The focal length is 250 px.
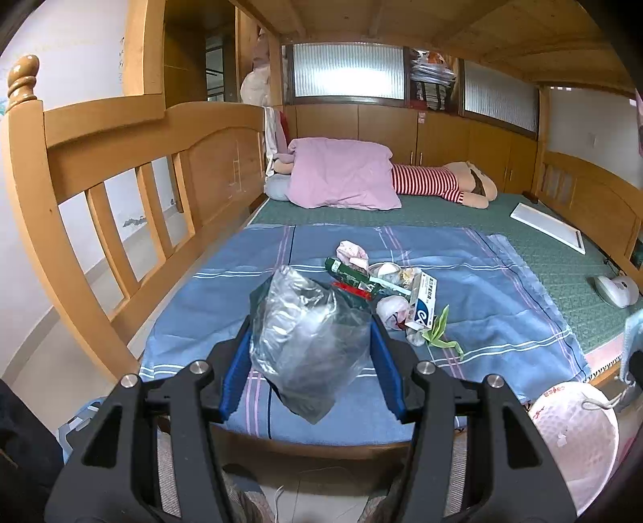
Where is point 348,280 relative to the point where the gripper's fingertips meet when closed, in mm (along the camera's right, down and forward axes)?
(80, 14, 414)

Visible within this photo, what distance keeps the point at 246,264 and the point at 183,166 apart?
0.316 m

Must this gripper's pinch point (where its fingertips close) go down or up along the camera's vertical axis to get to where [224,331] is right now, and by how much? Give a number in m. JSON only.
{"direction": "down", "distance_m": 0.107}

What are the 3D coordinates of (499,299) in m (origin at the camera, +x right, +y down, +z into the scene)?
(0.471, 0.102, 0.483)

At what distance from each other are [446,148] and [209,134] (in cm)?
141.4

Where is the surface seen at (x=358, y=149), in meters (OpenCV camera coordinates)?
(0.228, -0.541, 1.123)

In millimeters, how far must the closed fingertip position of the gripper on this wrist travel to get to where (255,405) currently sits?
287

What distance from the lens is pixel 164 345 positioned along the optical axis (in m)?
0.409

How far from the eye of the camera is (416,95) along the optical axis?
1.299 metres

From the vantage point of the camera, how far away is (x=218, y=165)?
72.3 cm

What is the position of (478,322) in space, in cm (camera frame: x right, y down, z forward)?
(36.3, 13.9, 43.6)

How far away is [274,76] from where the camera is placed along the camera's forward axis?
1.177 m

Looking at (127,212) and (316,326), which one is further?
(127,212)

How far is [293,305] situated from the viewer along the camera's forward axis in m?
0.098

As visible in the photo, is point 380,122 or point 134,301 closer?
point 134,301

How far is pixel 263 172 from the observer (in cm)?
114.1

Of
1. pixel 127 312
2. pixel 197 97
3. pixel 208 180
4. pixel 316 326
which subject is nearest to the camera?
pixel 316 326

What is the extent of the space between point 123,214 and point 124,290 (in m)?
1.632

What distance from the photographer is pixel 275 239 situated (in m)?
0.785

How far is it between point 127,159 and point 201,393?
0.482 meters

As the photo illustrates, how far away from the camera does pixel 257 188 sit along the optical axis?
108.3 cm

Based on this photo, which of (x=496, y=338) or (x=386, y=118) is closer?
(x=496, y=338)

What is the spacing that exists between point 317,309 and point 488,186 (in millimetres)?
1440

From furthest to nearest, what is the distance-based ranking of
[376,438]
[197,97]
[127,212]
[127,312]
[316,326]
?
1. [197,97]
2. [127,212]
3. [127,312]
4. [376,438]
5. [316,326]

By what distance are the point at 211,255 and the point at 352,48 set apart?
1.480 m

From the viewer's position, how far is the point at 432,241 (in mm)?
744

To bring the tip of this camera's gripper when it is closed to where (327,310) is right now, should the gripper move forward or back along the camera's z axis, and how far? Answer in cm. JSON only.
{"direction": "back", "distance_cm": 3.2}
